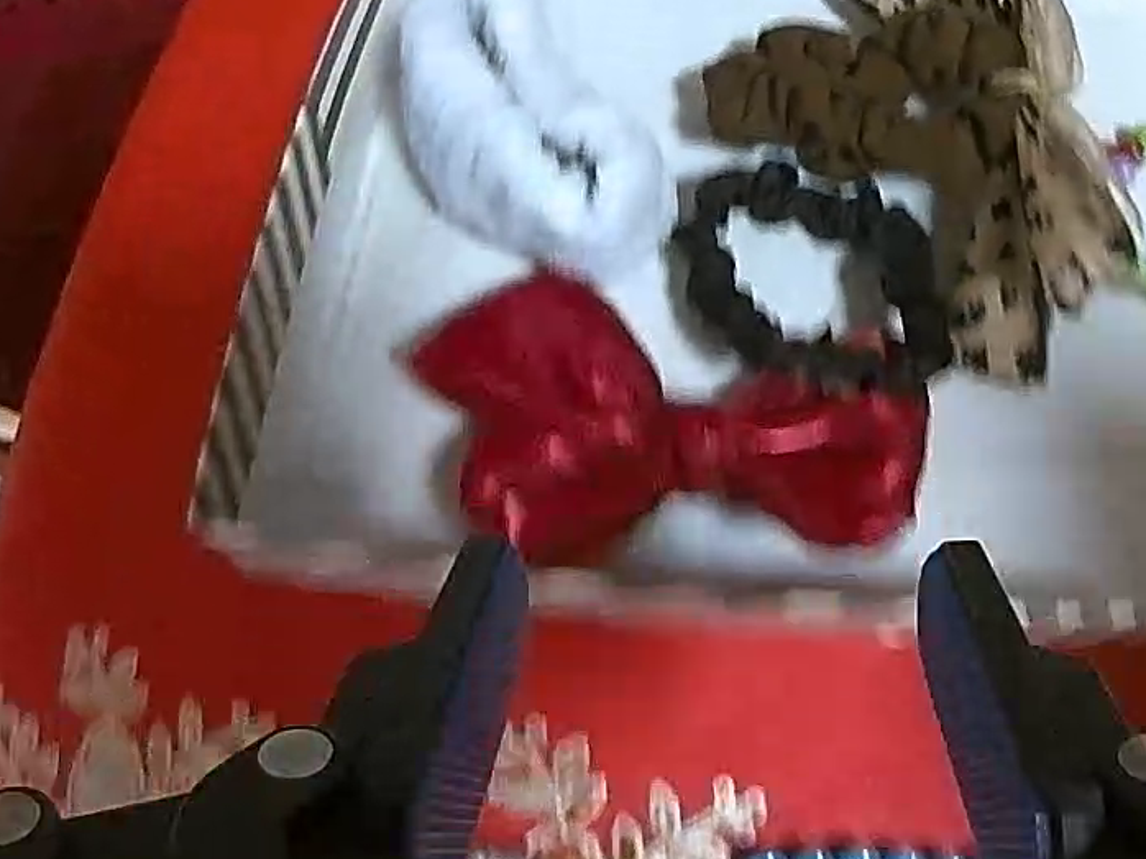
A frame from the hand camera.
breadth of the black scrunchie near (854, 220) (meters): 0.066
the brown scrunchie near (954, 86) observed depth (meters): 0.246
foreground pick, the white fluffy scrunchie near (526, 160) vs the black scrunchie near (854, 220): white fluffy scrunchie
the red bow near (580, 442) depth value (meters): 0.199
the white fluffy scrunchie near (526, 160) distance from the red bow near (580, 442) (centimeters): 6.0
